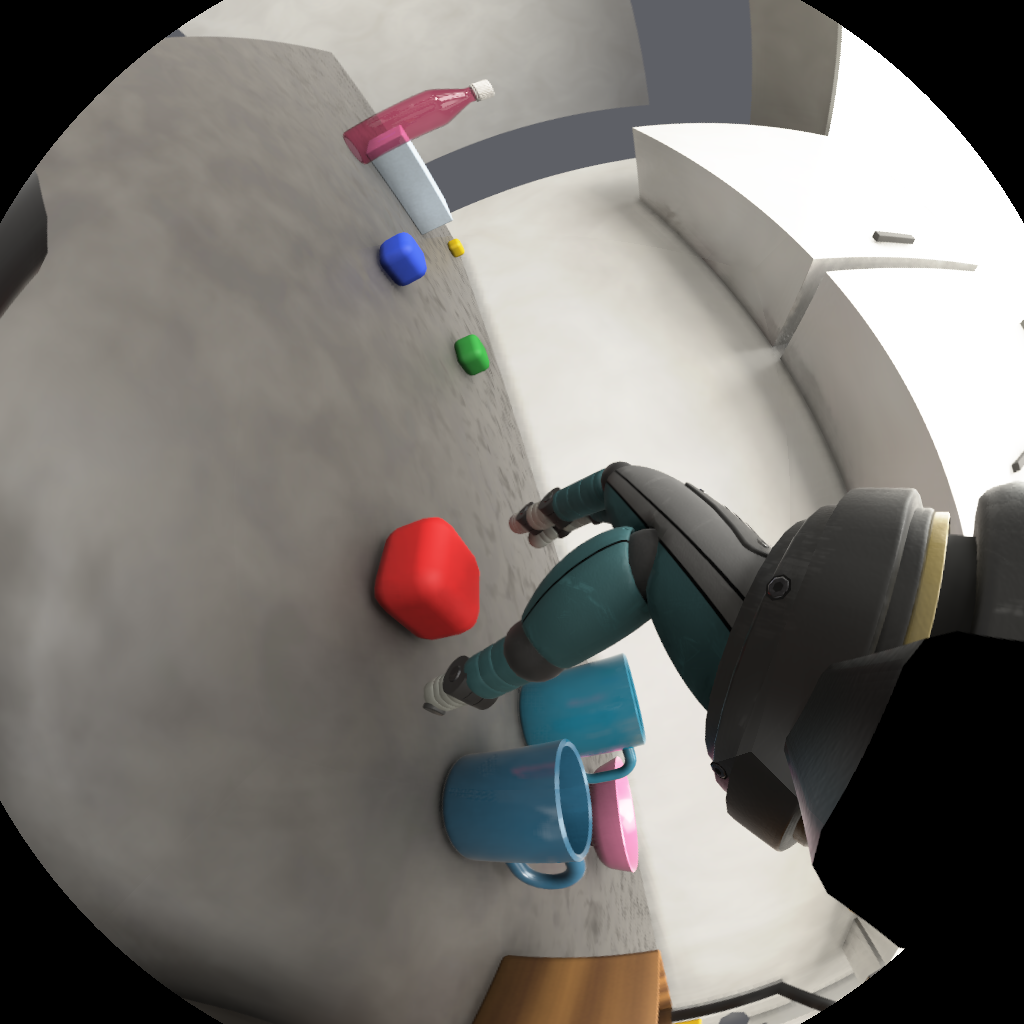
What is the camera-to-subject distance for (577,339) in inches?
35.12

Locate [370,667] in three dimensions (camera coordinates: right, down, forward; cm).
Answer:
(-6.1, 6.7, 13.4)

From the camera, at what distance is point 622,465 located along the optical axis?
118 millimetres

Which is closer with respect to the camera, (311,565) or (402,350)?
(311,565)

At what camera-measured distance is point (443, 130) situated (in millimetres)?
1662

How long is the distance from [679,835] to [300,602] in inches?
40.14

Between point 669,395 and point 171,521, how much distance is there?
36.12 inches

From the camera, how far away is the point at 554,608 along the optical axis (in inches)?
3.16

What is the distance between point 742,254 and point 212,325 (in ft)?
3.607

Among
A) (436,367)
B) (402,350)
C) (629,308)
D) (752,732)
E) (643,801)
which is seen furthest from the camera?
(629,308)

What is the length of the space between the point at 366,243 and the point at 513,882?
54.9 cm

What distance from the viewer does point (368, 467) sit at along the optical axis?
0.186 metres

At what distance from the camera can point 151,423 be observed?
0.214 ft

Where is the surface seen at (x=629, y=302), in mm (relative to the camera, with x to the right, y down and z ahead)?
(343, -611, 870)

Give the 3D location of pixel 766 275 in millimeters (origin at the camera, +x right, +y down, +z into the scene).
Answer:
(640, -595, 586)

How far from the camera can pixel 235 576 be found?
0.287ft

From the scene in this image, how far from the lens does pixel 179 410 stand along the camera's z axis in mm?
76

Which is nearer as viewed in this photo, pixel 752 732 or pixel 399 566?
pixel 752 732

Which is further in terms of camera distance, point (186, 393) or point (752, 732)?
point (186, 393)

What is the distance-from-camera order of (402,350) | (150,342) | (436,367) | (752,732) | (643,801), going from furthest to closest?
1. (643,801)
2. (436,367)
3. (402,350)
4. (150,342)
5. (752,732)

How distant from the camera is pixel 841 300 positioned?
0.391 meters

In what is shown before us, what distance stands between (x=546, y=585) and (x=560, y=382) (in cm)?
87.9

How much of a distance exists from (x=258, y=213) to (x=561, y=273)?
1.079 meters
